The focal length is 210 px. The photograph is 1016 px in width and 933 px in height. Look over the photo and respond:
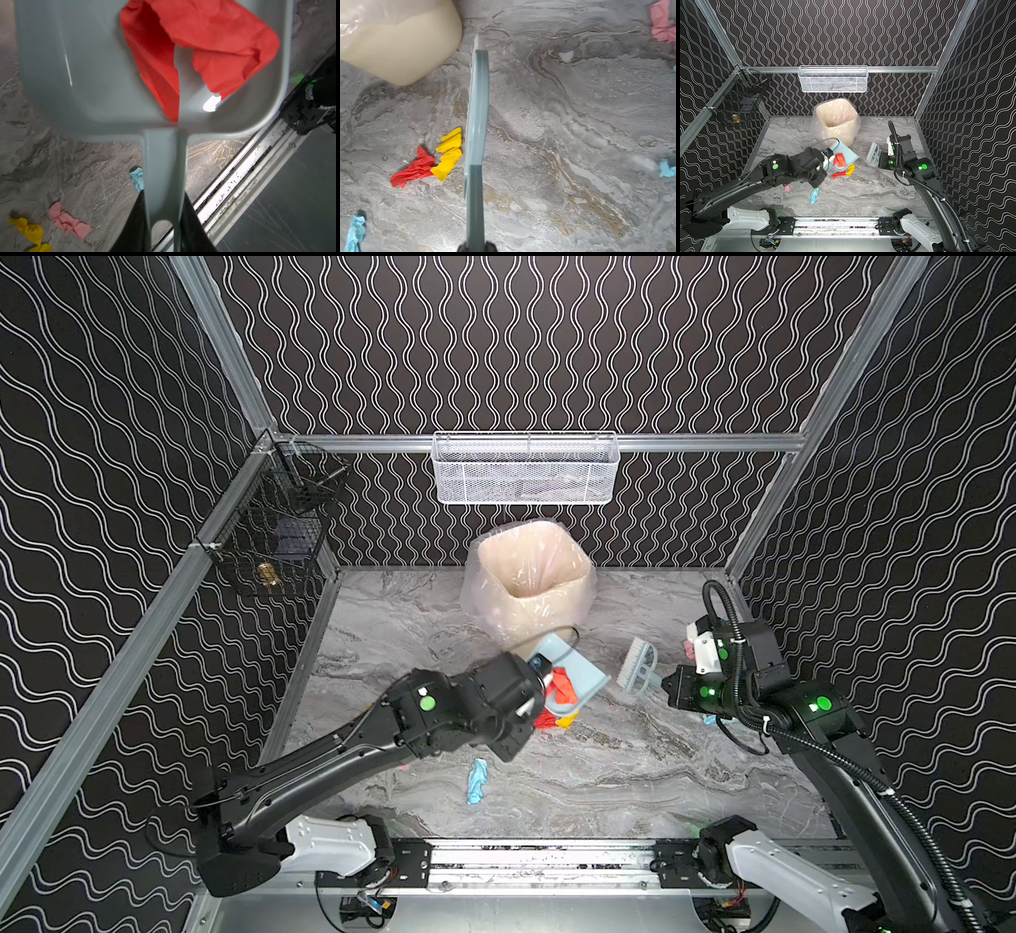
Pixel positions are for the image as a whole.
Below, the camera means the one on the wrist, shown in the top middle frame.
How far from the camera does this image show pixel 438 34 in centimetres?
32.8

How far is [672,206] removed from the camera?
29.4 cm

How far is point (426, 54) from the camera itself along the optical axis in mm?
345

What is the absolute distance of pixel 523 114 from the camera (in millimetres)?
351

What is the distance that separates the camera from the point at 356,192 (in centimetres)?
38.7

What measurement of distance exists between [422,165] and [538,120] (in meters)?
0.21

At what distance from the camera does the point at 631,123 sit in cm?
32.0

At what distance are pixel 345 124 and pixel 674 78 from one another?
0.59 meters

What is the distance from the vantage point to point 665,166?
289 millimetres

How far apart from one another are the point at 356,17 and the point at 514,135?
0.818ft

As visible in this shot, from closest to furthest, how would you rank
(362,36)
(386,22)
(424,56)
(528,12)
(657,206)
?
1. (386,22)
2. (362,36)
3. (657,206)
4. (424,56)
5. (528,12)

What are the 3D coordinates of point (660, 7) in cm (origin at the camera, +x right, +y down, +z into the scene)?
(19.9, -14.7, 32.5)

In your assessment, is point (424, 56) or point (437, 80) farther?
point (437, 80)

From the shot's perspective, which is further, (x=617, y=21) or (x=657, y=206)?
(x=617, y=21)

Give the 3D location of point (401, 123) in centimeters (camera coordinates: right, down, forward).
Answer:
(-21.4, -0.5, 39.5)

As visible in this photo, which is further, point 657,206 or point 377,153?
point 377,153

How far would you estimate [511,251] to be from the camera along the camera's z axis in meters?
0.32

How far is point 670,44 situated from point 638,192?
0.19m

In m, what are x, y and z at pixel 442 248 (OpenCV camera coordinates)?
(-0.111, 0.193, 0.334)

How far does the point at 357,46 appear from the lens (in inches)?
10.02

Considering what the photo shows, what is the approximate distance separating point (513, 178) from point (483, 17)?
27.8 cm

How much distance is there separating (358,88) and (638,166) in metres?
0.54

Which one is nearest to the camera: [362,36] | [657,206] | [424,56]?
[362,36]
